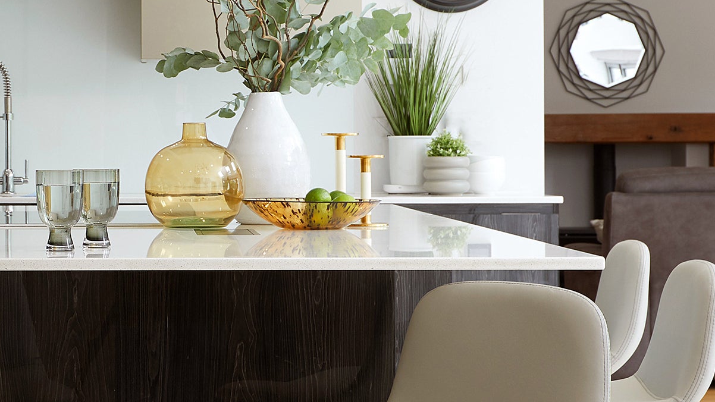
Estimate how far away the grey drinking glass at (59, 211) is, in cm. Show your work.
Endpoints: (59, 169), (60, 253)
Real size ≈ 14.7 cm
Apparent size = √((60 − 59)² + (253 − 169)²) = 84 px
Focal length ≈ 1290 px
Distance from the camera = focal length × real size / apparent size = 1290 × 14.7 / 84 = 225.8 cm
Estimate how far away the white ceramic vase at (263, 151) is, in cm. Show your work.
Endpoints: (251, 93), (289, 197)
Real size ≈ 25.5 cm
Apparent size = √((289 − 251)² + (197 − 93)²) = 111 px
Distance from the camera = focal length × real size / apparent size = 1290 × 25.5 / 111 = 296.4 cm
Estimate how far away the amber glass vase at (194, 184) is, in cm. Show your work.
Endpoints: (199, 122), (200, 232)
Real size ≈ 23.3 cm
Apparent size = √((200 − 199)² + (232 − 122)²) = 110 px
Distance from the camera = focal length × real size / apparent size = 1290 × 23.3 / 110 = 273.2 cm
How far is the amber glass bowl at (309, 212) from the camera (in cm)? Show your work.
Endpoints: (245, 202), (375, 204)
Real size ≈ 27.3 cm
Apparent size = √((375 − 245)² + (204 − 202)²) = 130 px
Distance from the camera = focal length × real size / apparent size = 1290 × 27.3 / 130 = 270.9 cm
